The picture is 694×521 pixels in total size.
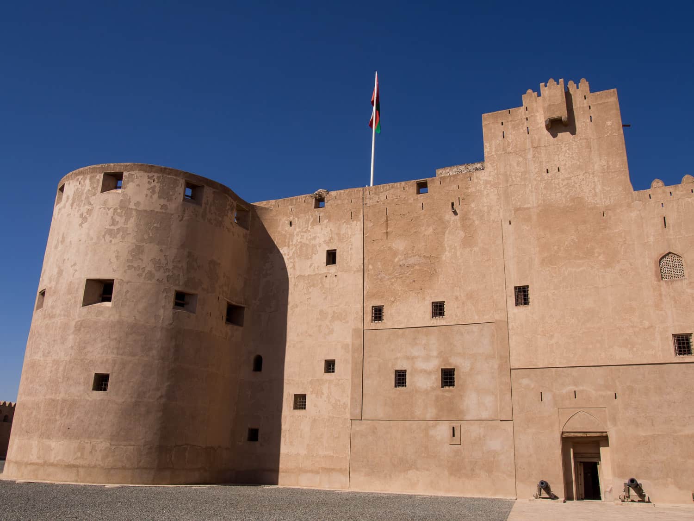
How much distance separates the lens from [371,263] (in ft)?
83.7

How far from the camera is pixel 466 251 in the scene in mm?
23938

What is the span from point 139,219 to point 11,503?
38.8 ft

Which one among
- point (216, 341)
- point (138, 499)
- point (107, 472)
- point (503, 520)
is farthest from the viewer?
point (216, 341)

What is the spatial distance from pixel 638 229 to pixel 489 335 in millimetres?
6392

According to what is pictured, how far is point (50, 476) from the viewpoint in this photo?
21.0 m

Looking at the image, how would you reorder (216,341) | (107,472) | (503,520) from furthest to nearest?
(216,341), (107,472), (503,520)

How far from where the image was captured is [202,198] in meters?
25.5

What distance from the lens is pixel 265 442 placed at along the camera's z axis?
24688 millimetres

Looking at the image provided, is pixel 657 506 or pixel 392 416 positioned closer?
pixel 657 506

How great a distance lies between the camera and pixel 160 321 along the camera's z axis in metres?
22.9

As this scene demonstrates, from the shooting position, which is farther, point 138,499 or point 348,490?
point 348,490

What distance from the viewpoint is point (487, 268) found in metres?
23.3

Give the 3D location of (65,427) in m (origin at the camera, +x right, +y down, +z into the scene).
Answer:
(-9.91, 5.89, 21.39)

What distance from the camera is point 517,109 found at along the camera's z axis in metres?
24.9

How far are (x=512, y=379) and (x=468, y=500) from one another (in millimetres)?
4586

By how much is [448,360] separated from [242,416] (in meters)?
8.96

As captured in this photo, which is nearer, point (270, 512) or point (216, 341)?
point (270, 512)

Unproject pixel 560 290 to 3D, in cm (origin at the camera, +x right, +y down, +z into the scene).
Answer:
(773, 109, 2195)

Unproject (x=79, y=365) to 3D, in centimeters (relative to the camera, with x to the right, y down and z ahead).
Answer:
(-969, 379, 2197)

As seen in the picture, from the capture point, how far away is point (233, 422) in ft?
82.6

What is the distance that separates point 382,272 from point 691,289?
11180mm

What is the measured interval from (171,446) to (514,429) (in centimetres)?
1224
